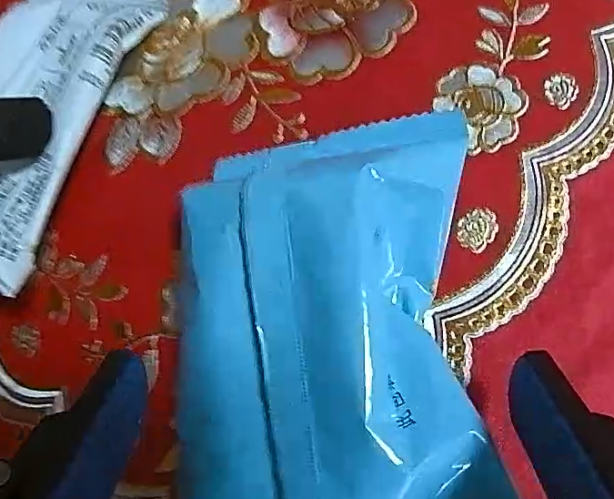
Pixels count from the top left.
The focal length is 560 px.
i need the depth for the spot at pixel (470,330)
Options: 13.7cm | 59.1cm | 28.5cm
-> 13.7cm
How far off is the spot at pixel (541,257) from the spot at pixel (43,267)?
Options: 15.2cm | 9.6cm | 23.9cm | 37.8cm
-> 15.2cm
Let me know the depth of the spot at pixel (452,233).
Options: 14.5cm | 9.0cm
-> 14.5cm
